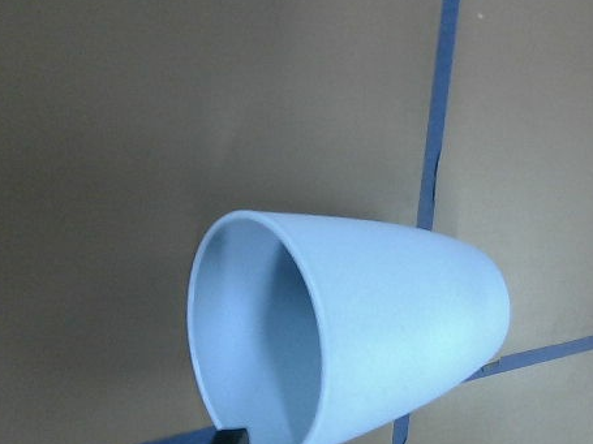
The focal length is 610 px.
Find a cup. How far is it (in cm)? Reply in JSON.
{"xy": [330, 323], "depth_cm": 16.7}
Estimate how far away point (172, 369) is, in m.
0.22
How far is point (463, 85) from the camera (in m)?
0.27
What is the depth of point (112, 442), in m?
0.21
